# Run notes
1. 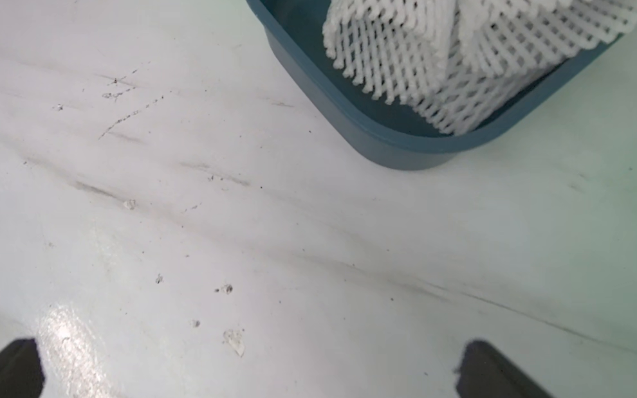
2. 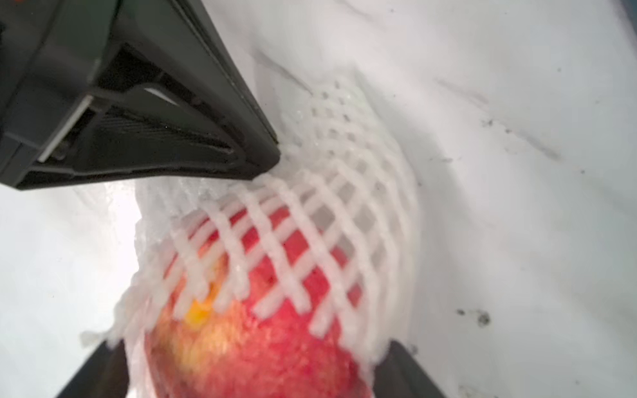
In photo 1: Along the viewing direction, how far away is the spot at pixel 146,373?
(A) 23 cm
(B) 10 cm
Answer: (A) 23 cm
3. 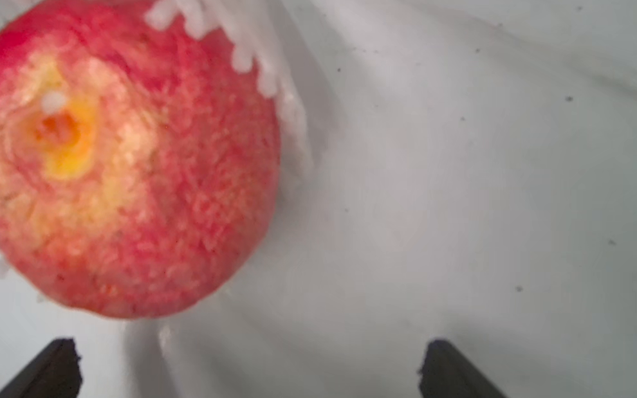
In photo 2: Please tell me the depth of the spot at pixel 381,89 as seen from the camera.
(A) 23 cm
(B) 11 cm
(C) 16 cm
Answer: (C) 16 cm
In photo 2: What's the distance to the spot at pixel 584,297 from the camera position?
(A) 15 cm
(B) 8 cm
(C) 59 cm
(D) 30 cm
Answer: (A) 15 cm
